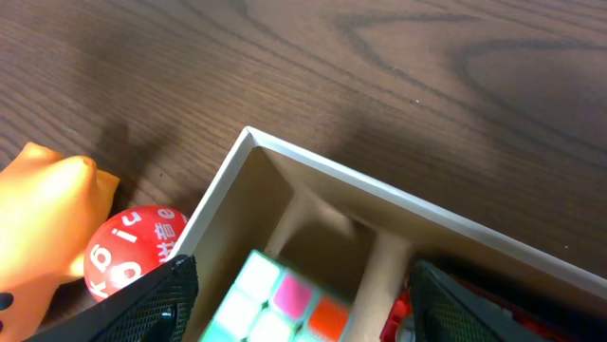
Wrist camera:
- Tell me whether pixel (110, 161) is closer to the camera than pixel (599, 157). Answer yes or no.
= No.
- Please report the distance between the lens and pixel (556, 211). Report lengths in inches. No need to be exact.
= 7
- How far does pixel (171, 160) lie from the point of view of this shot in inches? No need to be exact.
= 10
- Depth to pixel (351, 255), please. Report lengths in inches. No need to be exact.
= 8
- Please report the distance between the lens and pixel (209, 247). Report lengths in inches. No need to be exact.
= 5
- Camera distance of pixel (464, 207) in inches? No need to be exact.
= 8
